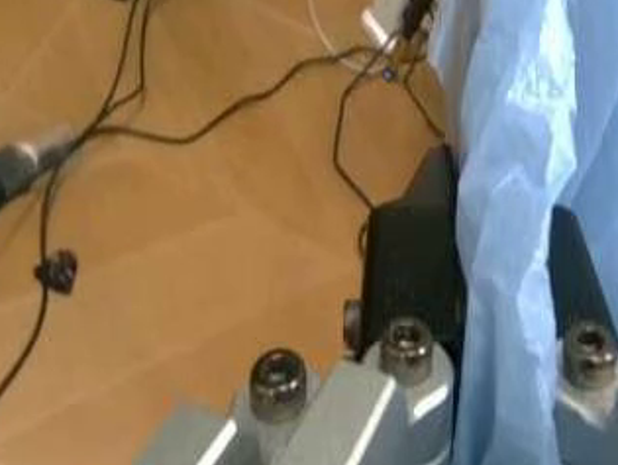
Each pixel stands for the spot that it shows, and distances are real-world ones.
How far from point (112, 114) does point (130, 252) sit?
0.210 meters

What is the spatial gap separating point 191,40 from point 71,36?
7.92 inches

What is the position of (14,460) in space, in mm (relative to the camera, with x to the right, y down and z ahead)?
(-347, 204, 838)

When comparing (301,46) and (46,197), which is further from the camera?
(301,46)

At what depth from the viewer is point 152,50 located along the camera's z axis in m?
1.192

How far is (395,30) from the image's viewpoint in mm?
1303

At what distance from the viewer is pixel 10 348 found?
35.40 inches

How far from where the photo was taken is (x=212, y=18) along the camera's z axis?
1271 millimetres

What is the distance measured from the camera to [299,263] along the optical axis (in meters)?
1.051

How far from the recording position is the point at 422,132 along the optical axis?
1.257 m

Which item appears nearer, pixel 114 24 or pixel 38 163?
pixel 38 163

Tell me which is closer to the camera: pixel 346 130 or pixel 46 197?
pixel 46 197

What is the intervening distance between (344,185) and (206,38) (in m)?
0.347

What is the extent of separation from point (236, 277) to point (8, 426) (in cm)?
32.8

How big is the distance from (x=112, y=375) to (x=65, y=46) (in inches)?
18.98

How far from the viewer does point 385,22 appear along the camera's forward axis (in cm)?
132.0

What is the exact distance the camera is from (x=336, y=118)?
4.003 feet

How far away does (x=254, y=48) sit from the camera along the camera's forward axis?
1.258 m

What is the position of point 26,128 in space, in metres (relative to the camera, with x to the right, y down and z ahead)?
(-0.431, -0.123, 1.060)

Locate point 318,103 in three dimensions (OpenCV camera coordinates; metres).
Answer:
(0.025, -0.188, 1.231)

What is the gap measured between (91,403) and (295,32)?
0.681m
